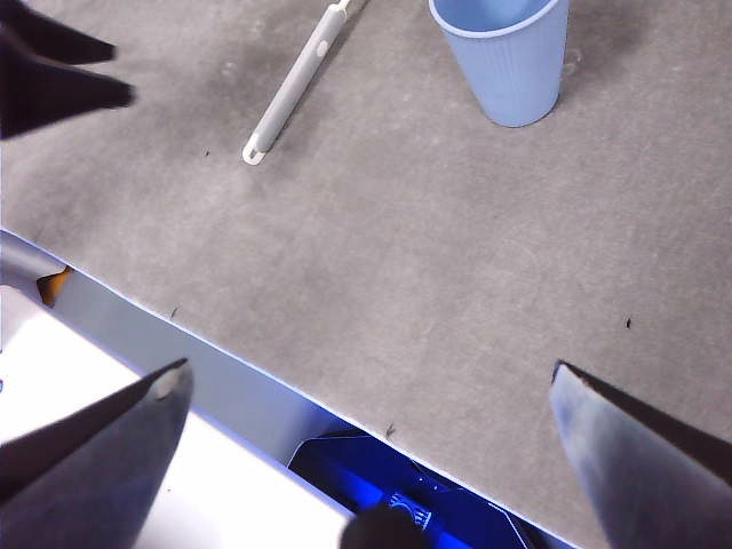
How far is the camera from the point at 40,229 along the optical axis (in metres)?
0.547

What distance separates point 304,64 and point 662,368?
0.369 m

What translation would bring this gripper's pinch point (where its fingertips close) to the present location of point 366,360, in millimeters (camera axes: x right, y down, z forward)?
(-6, 36, 228)

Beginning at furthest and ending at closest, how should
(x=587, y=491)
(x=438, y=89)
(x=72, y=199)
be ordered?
(x=72, y=199)
(x=438, y=89)
(x=587, y=491)

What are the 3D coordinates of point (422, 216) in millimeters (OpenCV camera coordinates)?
(35, -42, 384)

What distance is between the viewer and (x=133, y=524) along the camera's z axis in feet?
0.338

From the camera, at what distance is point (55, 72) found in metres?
0.297

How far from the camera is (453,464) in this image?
0.318m

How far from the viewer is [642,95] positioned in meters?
0.352

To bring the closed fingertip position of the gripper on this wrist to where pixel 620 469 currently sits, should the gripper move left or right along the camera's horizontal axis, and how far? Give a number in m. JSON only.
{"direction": "right", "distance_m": 0.049}

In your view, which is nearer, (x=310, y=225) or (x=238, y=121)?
(x=310, y=225)

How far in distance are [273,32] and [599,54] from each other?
310mm

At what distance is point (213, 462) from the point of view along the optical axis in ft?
1.273

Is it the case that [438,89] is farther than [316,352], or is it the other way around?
[438,89]

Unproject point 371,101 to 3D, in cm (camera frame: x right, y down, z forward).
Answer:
(-0.3, -14.6, 44.0)

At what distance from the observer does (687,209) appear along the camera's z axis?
31.7 centimetres

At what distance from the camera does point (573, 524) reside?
284mm

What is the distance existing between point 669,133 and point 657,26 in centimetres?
8.9

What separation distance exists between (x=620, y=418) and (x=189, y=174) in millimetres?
467

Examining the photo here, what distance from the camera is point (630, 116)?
350 mm

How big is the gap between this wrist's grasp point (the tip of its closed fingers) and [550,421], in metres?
0.210

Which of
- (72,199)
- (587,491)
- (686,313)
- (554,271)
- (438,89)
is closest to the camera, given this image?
(587,491)

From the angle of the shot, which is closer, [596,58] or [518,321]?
[518,321]

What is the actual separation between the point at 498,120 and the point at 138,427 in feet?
1.115

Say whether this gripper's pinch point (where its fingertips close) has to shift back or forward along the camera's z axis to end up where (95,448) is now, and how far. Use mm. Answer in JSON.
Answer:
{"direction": "back", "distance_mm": 44}

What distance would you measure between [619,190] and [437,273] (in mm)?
129

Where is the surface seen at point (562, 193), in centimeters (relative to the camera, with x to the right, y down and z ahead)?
(12.6, -5.4, 35.0)
